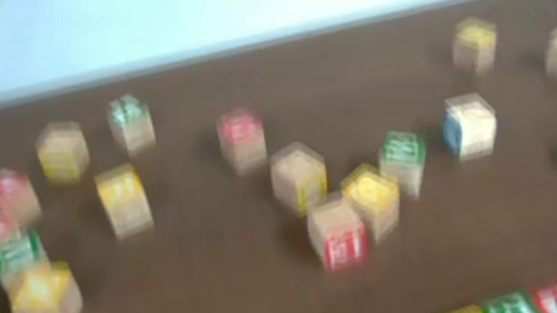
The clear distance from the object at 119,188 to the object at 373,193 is 15.0 centimetres.
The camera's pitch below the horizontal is 39°.
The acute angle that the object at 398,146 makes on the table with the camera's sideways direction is 80°.
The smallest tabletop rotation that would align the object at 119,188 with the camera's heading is 23°.
